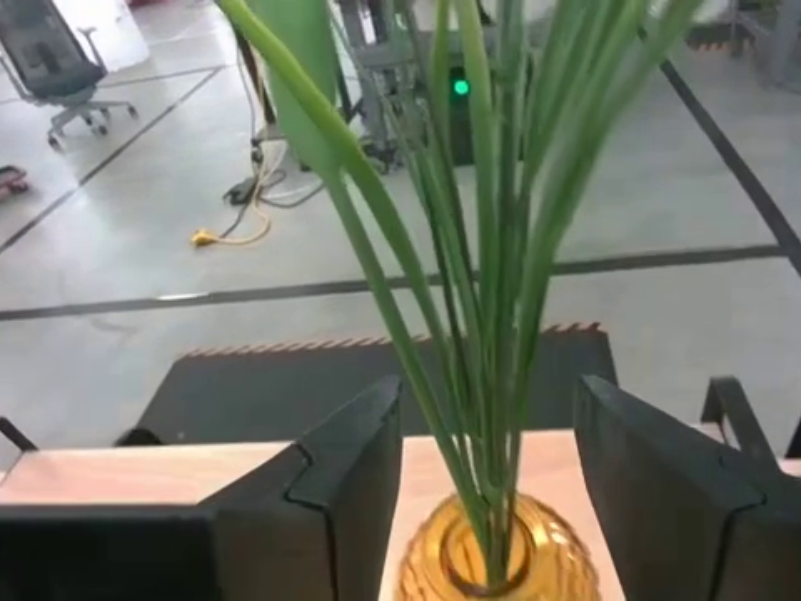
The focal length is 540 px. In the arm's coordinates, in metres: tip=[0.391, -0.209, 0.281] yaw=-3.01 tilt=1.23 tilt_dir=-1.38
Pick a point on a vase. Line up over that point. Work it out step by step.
Vase: pixel (443, 565)
Where the gripper would land: (506, 490)
Gap right in the image ≈ -0.022 m
Gap up in the image ≈ 0.000 m
Image right, in the arm's axes = (cos(yaw), sin(yaw)) = (cos(-3.01), sin(-3.01)) = (-0.991, -0.131)
Image up, in the arm's axes = (-sin(yaw), cos(yaw)) = (0.131, -0.991)
Move = gap right × image right + gap up × image up = -0.022 × (-0.991, -0.131) + 0.000 × (0.131, -0.991) = (0.022, 0.003) m
Goal = tip + move = (0.391, -0.209) + (0.022, 0.003) = (0.413, -0.206) m
Distance to move = √(0.022² + 0.003²) = 0.022 m
Lined up before the move (within 0.02 m)? 0.022 ≥ 0.02, so no
